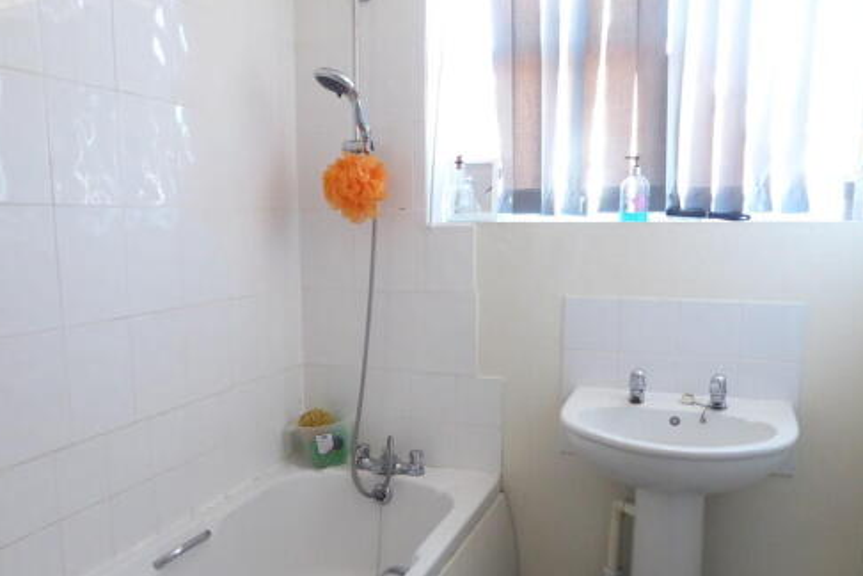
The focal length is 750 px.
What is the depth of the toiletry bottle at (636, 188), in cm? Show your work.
Edge pixels: (636, 154), (633, 221)
Actual span ≈ 19.1 cm
Apparent span = √((636 − 633)² + (221 − 154)²) = 67 px
Depth = focal length × actual span ÷ apparent span = 750 × 19.1 ÷ 67 = 213.8 cm
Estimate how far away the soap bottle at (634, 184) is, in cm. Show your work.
Edge pixels: (636, 155), (633, 221)
Actual span ≈ 19.0 cm
Apparent span = √((636 − 633)² + (221 − 155)²) = 66 px
Depth = focal length × actual span ÷ apparent span = 750 × 19.0 ÷ 66 = 215.9 cm
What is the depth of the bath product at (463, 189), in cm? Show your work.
Edge pixels: (456, 155), (470, 217)
Actual span ≈ 19.6 cm
Apparent span = √((470 − 456)² + (217 − 155)²) = 64 px
Depth = focal length × actual span ÷ apparent span = 750 × 19.6 ÷ 64 = 229.7 cm
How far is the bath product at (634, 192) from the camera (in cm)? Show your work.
Edge pixels: (636, 155), (633, 221)
Actual span ≈ 18.9 cm
Apparent span = √((636 − 633)² + (221 − 155)²) = 66 px
Depth = focal length × actual span ÷ apparent span = 750 × 18.9 ÷ 66 = 214.8 cm
